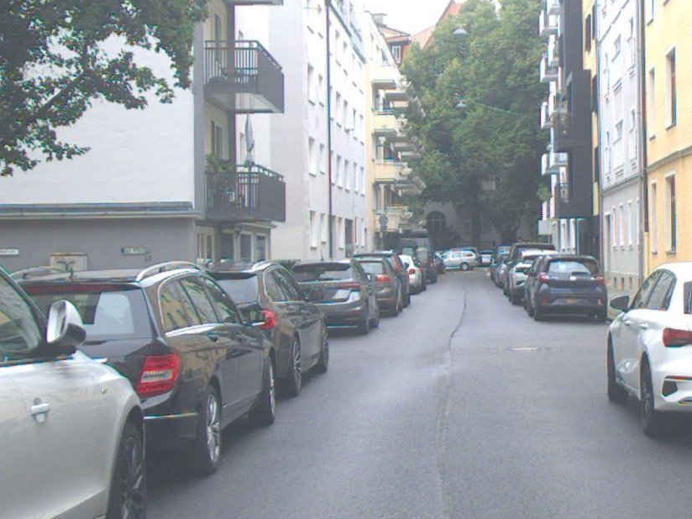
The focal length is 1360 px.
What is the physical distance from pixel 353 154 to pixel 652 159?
31489 mm

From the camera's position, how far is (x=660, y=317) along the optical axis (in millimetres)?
11622

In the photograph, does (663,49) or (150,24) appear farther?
(663,49)

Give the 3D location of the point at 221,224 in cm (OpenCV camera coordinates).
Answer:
(-313, -85, 3494)

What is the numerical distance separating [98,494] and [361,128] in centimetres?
7100

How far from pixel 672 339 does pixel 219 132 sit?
26.4 metres

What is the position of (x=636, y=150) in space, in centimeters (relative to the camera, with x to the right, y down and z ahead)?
(952, -342, 4388)

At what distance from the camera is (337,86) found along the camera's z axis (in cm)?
6454

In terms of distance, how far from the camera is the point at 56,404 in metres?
5.60

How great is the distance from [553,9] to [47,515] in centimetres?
6817

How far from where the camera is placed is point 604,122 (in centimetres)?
5391

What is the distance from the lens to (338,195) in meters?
64.3

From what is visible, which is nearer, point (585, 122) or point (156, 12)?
point (156, 12)

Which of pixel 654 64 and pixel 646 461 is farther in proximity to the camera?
pixel 654 64

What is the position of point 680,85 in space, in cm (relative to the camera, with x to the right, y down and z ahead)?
(881, -439, 3502)

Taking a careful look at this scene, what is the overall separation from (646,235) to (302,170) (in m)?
16.0

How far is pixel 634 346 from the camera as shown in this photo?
12.5 m

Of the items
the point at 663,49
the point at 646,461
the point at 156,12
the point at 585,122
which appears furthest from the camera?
the point at 585,122

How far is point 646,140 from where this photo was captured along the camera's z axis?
41.5m

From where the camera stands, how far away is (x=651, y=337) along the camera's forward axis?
11.6 m

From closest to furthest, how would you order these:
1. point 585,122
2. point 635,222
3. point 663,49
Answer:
point 663,49 < point 635,222 < point 585,122

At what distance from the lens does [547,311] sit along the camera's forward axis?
102 feet

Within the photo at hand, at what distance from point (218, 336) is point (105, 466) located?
288 cm
